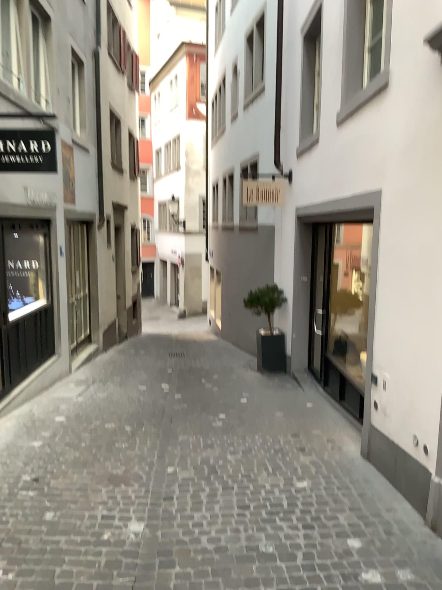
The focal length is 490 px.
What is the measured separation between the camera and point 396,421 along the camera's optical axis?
3586 mm

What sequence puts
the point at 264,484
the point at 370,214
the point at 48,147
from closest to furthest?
the point at 264,484
the point at 370,214
the point at 48,147

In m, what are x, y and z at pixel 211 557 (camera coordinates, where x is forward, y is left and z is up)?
(2.74, 0.06, -1.47)

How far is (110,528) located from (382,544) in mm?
1626

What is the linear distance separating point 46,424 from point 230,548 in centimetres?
281

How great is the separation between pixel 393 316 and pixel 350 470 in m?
1.27

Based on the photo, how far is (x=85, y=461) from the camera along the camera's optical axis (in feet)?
13.5

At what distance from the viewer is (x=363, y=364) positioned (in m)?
4.25

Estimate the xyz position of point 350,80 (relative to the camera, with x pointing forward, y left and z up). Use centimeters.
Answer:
(453, -118, 195)

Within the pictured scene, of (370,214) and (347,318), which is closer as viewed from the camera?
(370,214)

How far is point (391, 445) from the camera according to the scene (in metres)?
3.62

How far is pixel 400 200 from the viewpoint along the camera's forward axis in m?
3.44

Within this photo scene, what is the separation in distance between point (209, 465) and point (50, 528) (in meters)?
1.40

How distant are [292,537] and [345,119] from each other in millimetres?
3565

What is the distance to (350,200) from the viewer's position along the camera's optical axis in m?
4.44

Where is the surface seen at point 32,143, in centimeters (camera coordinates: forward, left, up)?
(445, 171, 136)

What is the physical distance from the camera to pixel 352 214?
4.50 meters

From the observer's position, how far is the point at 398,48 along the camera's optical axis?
3.49 m

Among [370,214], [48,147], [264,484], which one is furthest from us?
[48,147]

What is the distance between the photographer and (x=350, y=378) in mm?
4762

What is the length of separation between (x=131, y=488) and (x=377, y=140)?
10.7 ft
